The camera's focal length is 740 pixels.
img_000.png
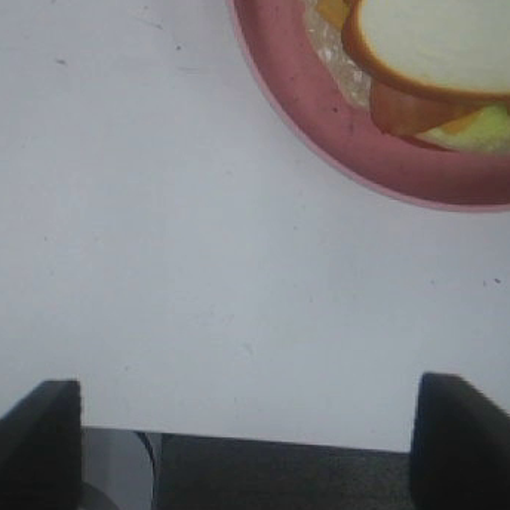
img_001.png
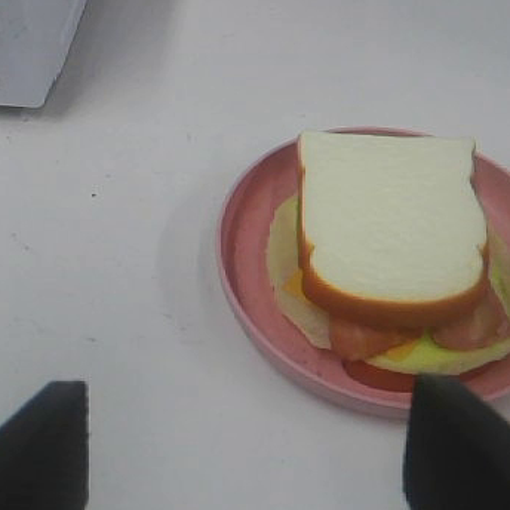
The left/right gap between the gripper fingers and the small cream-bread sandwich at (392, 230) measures 8.5 centimetres right.
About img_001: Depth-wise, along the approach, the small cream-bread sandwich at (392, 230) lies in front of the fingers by 27.5 centimetres.
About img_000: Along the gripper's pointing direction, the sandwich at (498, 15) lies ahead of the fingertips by 17.8 centimetres.
